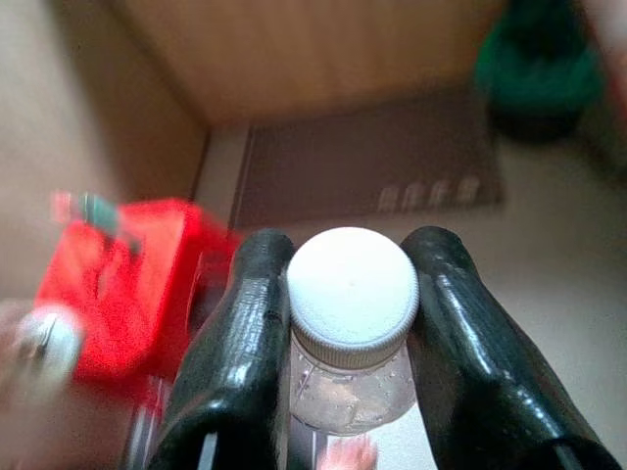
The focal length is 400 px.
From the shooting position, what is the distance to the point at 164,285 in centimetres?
62.0

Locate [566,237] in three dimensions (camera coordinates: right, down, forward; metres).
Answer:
(0.556, 0.008, 0.884)

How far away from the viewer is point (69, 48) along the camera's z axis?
0.931 metres

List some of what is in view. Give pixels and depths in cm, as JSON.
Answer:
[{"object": "red stool", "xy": [118, 285], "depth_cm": 64.2}, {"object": "white cap", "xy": [352, 291], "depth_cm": 8.0}]

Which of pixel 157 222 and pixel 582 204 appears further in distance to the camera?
pixel 582 204

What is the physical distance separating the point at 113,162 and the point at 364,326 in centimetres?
110.6

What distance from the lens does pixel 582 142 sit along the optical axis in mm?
967

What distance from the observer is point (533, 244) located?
89.9 cm

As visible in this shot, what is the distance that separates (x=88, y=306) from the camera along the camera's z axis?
0.633 metres

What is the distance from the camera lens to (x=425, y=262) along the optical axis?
83 millimetres

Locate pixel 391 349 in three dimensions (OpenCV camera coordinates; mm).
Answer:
(14, 23, 78)

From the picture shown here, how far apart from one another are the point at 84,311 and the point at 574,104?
112.5 cm

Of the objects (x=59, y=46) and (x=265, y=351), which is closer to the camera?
(x=265, y=351)

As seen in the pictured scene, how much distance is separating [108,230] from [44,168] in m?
0.366

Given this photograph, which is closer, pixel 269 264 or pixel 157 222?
pixel 269 264

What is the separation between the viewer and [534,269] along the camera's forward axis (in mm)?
878

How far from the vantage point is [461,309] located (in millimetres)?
66
